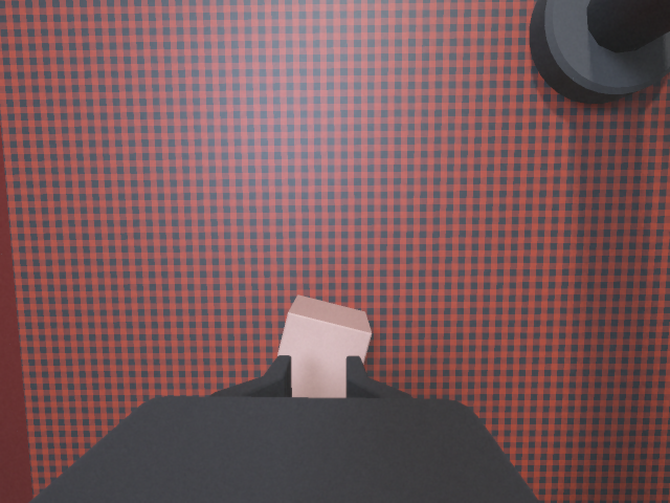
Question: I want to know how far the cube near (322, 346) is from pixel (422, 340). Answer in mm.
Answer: about 84 millimeters

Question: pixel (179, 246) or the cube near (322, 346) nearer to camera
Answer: the cube near (322, 346)

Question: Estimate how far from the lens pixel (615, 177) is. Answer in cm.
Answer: about 23 centimeters

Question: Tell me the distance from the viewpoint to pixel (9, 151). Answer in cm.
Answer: about 23 centimeters

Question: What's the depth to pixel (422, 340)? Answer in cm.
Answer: about 24 centimeters

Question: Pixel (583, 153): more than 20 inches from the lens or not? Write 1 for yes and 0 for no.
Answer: 0

